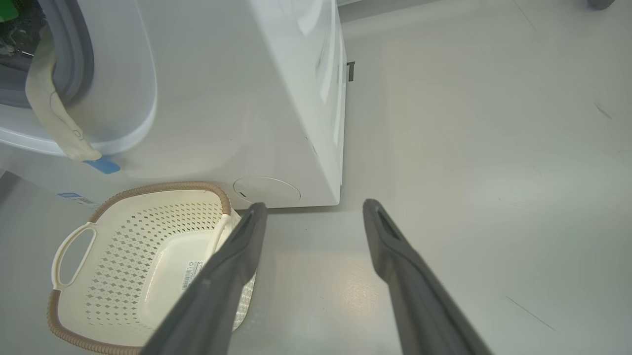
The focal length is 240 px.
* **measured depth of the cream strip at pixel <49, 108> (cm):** 24.2
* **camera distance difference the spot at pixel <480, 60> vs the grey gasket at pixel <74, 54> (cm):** 29.0
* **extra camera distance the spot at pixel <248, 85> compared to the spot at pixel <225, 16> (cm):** 4.7
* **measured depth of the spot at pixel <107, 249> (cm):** 42.1
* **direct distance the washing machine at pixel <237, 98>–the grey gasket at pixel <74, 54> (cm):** 16.3
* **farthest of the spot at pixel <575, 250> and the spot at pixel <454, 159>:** spot at pixel <454, 159>
